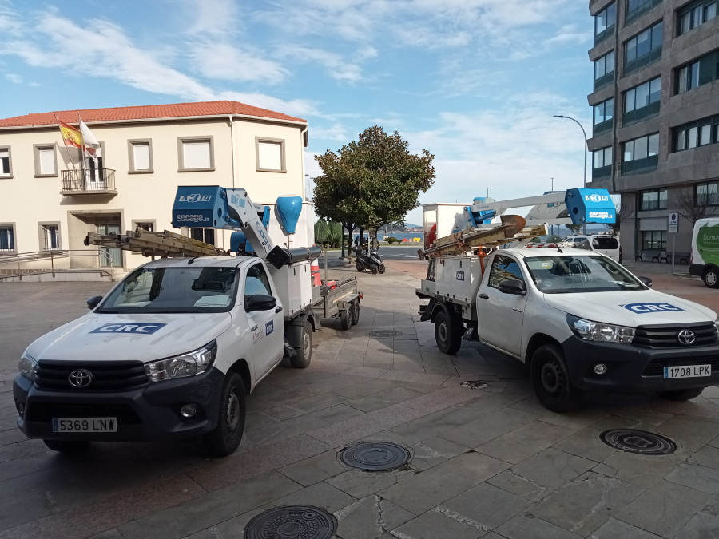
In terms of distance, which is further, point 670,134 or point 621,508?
point 670,134

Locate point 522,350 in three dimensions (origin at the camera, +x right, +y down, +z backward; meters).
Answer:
(1.84, 0.91, -5.59)

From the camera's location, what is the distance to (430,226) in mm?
21422

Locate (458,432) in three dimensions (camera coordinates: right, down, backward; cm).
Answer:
(95, 155, -470)

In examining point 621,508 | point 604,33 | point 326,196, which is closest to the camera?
point 621,508

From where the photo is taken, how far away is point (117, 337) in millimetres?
3934

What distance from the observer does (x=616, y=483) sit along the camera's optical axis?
364 cm

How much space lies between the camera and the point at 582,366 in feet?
15.1

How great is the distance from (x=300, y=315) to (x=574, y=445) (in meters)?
4.04

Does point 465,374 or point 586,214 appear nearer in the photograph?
point 586,214

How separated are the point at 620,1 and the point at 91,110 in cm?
3329

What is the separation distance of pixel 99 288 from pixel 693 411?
18.7 m

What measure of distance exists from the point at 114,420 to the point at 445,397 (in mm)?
3583

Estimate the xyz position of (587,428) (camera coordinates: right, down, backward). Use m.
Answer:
(2.16, 1.50, -4.68)

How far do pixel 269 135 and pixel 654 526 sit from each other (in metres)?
21.2

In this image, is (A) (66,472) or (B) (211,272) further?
(B) (211,272)

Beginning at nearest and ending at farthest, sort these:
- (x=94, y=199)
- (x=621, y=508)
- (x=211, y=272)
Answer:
(x=621, y=508)
(x=211, y=272)
(x=94, y=199)

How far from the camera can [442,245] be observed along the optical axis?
8.02m

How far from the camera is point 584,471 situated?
3.85 m

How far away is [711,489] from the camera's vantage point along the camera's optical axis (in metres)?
3.52

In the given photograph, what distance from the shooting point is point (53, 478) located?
12.9ft

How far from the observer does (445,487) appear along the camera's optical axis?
12.0 ft

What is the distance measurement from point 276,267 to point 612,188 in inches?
1342
